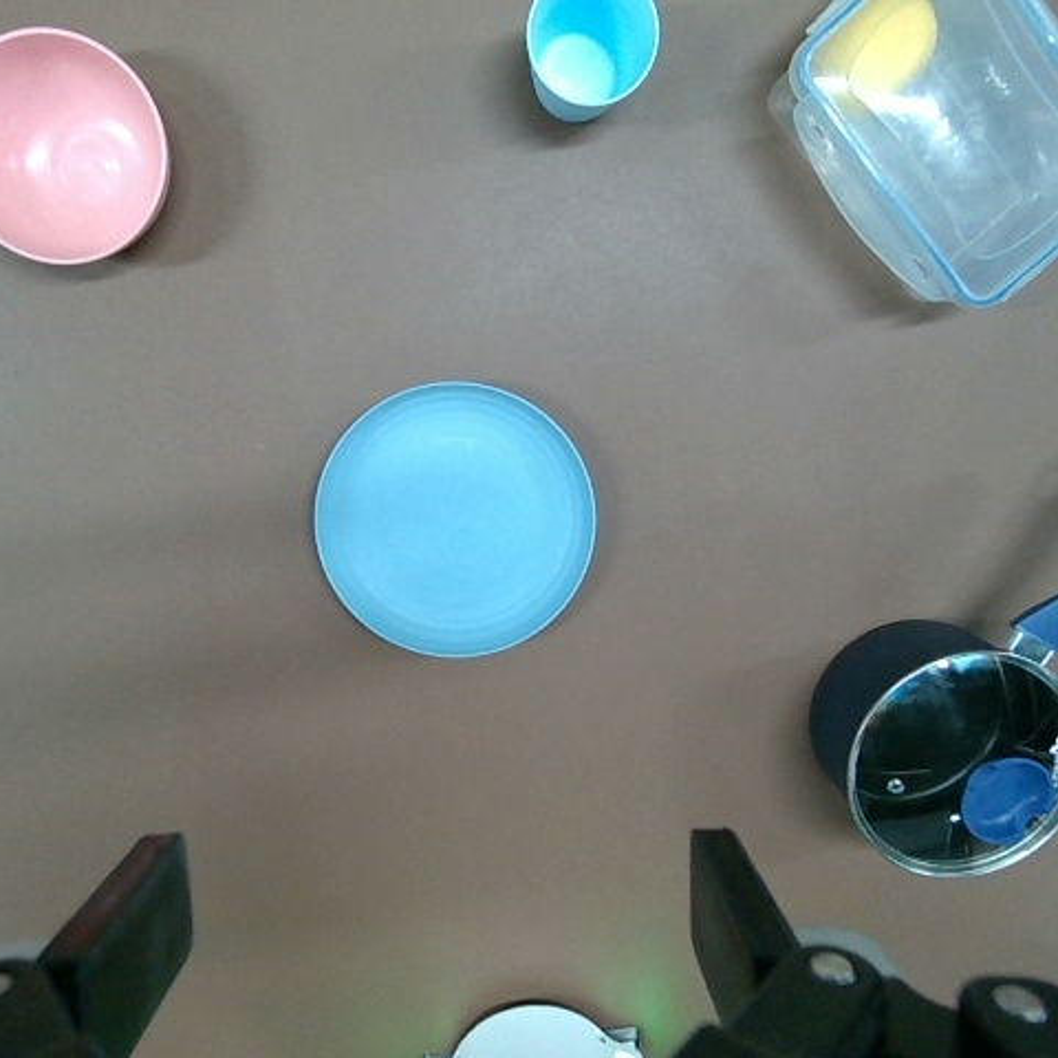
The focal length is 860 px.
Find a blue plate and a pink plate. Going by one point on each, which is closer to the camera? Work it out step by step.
Blue plate: pixel (457, 508), depth ≈ 62.1 cm
Pink plate: pixel (56, 155), depth ≈ 55.9 cm
Depths: 55.9 < 62.1
Closer to the camera: pink plate
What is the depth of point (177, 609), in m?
0.64
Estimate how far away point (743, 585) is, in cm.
64.1
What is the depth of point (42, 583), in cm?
62.9
